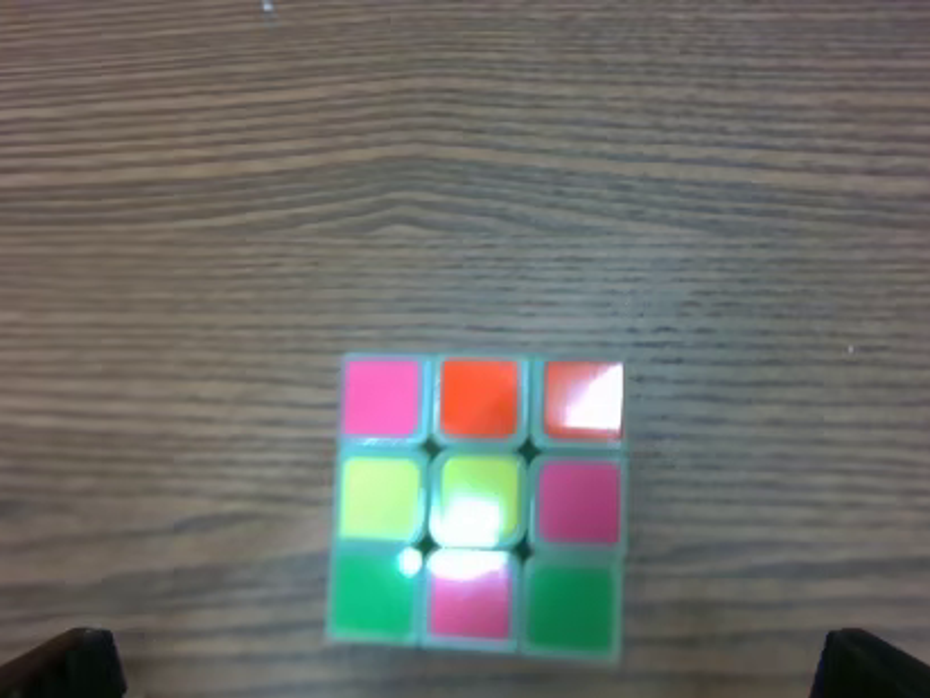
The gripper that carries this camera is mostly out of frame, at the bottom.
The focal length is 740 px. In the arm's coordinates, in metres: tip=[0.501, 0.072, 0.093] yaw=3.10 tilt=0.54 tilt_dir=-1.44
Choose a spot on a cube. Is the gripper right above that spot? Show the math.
Cube: pixel (479, 484)
Spot straight below the gripper: (478, 616)
Gap right in the image ≈ 0.000 m
Gap up in the image ≈ 0.024 m
Image right, in the arm's axes = (cos(yaw), sin(yaw)) = (cos(3.10), sin(3.10)) = (-0.999, 0.042)
Image up, in the arm's axes = (-sin(yaw), cos(yaw)) = (-0.042, -0.999)
Move = gap right · image right + gap up · image up = 0.000 · (-0.999, 0.042) + 0.024 · (-0.042, -0.999) = (-0.001, -0.024) m
Goal = tip + move = (0.501, 0.072) + (-0.001, -0.024) = (0.500, 0.048) m
Distance to move = √((-0.001)² + (-0.024)²) = 0.024 m
Lined up (within 0.02 m)? 0.024 ≥ 0.02, so no
